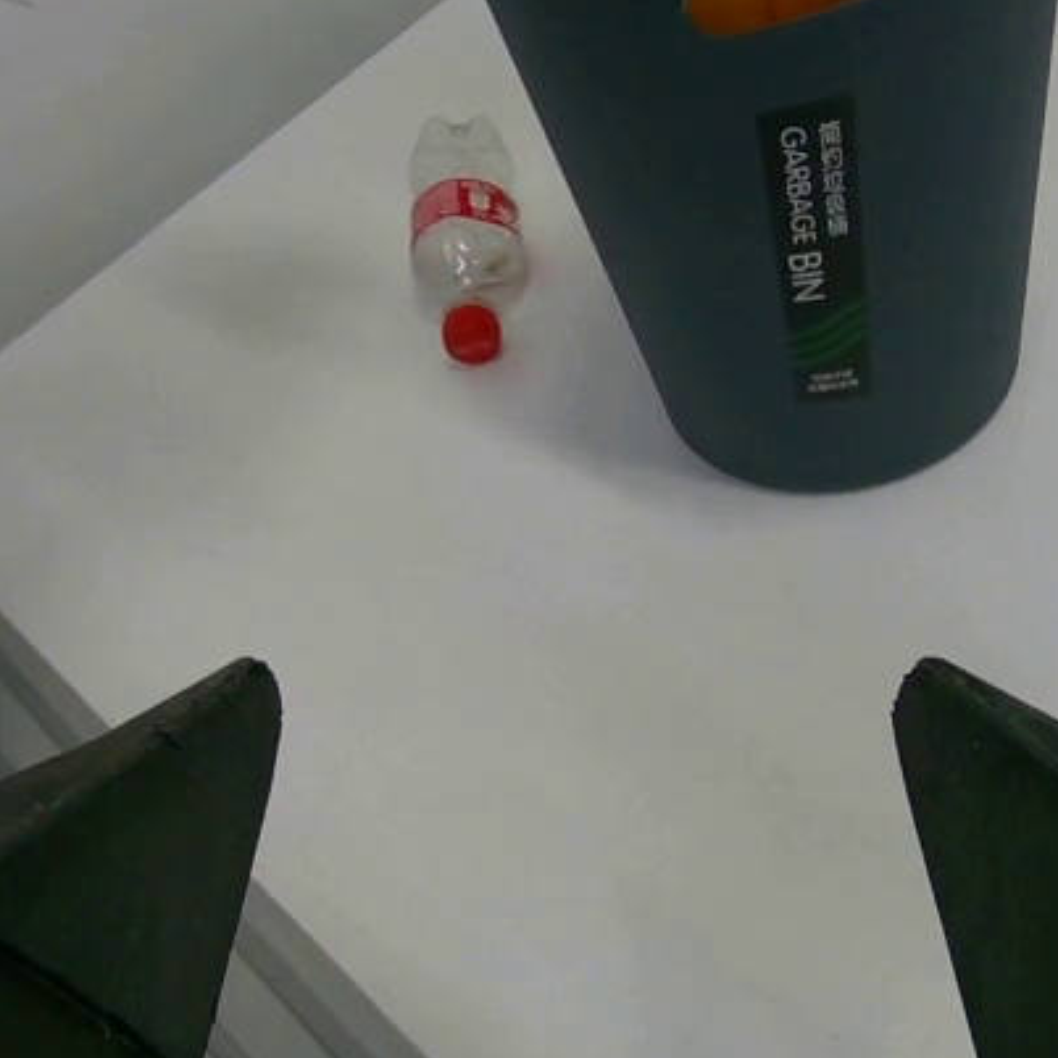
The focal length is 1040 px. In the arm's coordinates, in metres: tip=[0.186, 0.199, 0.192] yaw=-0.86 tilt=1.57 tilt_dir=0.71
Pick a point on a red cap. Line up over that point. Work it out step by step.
Red cap: at (472, 332)
Going straight down, the gripper lands at: (802, 1048)
Gap right in the image: about -0.110 m
Gap up in the image: about 0.321 m
Image right, in the arm's axes = (cos(yaw), sin(yaw)) = (cos(-0.86), sin(-0.86)) = (0.652, -0.758)
Image up, in the arm's axes = (-sin(yaw), cos(yaw)) = (0.758, 0.652)
Move = gap right * image right + gap up * image up = -0.110 * (0.652, -0.758) + 0.321 * (0.758, 0.652) = (0.172, 0.293) m
New position = tip + move = (0.186, 0.199) + (0.172, 0.293) = (0.358, 0.492) m
Length of the move = sqrt(0.172^2 + 0.293^2) = 0.340 m
Lined up already (within 0.02 m)? 0.340 >= 0.02, so no
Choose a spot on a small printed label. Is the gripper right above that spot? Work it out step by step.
Small printed label: at (806, 143)
Going straight down, the gripper lands at: (802, 1048)
Gap right in the image: about 0.052 m
Gap up in the image: about 0.185 m
Image right, in the arm's axes = (cos(yaw), sin(yaw)) = (cos(-0.86), sin(-0.86)) = (0.652, -0.758)
Image up, in the arm's axes = (-sin(yaw), cos(yaw)) = (0.758, 0.652)
Move = gap right * image right + gap up * image up = 0.052 * (0.652, -0.758) + 0.185 * (0.758, 0.652) = (0.174, 0.081) m
New position = tip + move = (0.186, 0.199) + (0.174, 0.081) = (0.360, 0.280) m
Length of the move = sqrt(0.174^2 + 0.081^2) = 0.192 m
Lined up (within 0.02 m)? 0.192 >= 0.02, so no
